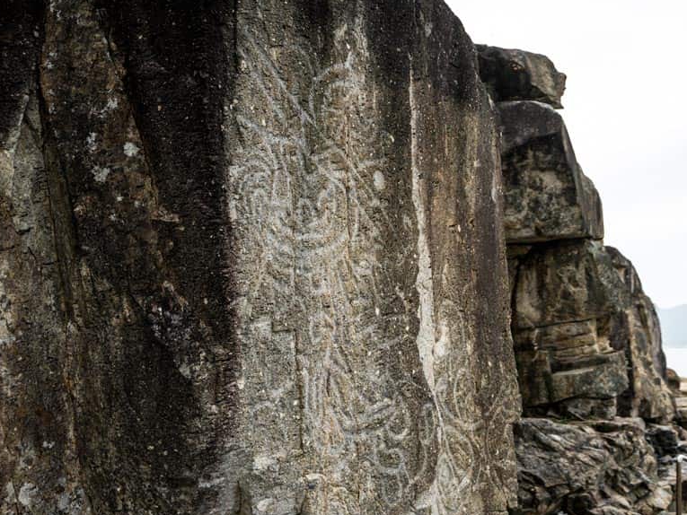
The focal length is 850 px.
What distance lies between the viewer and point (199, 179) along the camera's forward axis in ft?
12.2

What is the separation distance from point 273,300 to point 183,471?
86 centimetres

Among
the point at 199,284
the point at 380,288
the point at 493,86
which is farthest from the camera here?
the point at 493,86

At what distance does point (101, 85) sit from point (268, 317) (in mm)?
1275

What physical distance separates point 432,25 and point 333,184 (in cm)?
130

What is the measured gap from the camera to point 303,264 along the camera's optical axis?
13.3ft

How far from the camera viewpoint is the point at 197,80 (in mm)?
3729

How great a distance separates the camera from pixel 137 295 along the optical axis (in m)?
3.70

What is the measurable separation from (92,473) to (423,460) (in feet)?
5.63

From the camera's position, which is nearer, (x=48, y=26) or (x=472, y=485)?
(x=48, y=26)

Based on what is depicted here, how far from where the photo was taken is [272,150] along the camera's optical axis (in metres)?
3.96

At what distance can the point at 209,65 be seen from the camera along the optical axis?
3.74m

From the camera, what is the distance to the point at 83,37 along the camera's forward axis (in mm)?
3786

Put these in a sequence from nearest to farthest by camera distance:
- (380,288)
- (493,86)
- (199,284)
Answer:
(199,284) → (380,288) → (493,86)

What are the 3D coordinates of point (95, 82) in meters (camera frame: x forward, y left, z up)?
(3.76, 1.10, 0.78)

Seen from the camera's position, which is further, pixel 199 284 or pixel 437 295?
pixel 437 295

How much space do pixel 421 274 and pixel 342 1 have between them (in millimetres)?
1482

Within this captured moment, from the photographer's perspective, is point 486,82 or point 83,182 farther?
point 486,82

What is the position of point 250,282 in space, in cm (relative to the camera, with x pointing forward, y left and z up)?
(380, 42, -11)

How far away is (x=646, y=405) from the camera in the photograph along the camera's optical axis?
1214 centimetres

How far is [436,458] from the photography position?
458 centimetres

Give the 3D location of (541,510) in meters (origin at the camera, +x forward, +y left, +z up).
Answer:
(8.91, -2.09, -2.66)

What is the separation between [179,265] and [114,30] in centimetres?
110
